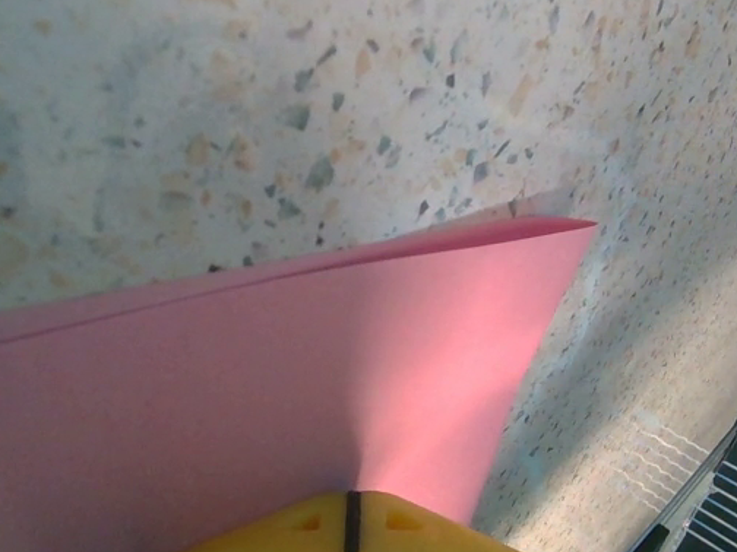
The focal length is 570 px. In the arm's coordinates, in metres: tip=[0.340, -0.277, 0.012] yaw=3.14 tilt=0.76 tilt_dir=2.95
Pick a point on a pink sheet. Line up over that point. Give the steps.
Pink sheet: pixel (125, 427)
Spot straight below the gripper: (342, 513)
Offset right in the picture: about -0.029 m
Offset up in the picture: about 0.040 m
Picture right, in the arm's axes = (cos(yaw), sin(yaw)) = (cos(3.14), sin(3.14)) = (-1.000, 0.002)
Picture up, in the arm's axes = (-sin(yaw), cos(yaw)) = (-0.002, -1.000)
Move = offset right * picture right + offset up * picture up = -0.029 * (-1.000, 0.002) + 0.040 * (-0.002, -1.000) = (0.029, -0.040) m
New position = tip + move = (0.340, -0.277) + (0.029, -0.040) = (0.369, -0.317) m
Length of the move = sqrt(0.029^2 + (-0.040)^2) = 0.049 m
Lined up before the move (within 0.02 m)? 0.049 >= 0.02, so no
